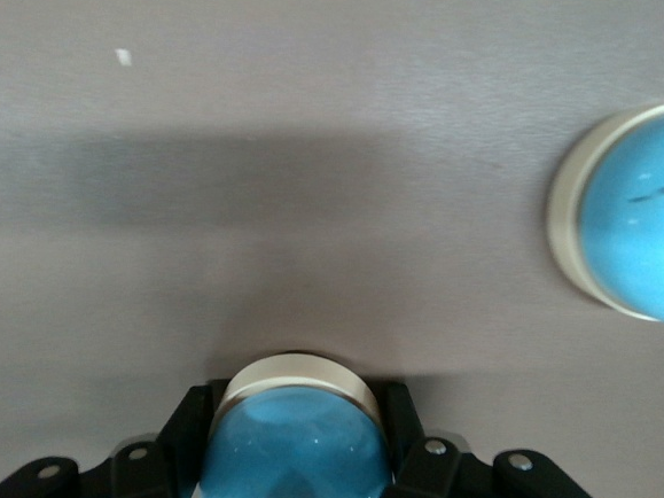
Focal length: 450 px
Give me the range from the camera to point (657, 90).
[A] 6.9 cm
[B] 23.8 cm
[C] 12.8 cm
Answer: [C]
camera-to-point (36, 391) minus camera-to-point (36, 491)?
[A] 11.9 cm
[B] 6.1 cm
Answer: [B]
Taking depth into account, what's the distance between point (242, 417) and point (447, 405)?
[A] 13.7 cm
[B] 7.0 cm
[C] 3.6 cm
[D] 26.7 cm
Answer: [B]
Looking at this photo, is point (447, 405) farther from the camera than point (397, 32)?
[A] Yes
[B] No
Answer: [A]
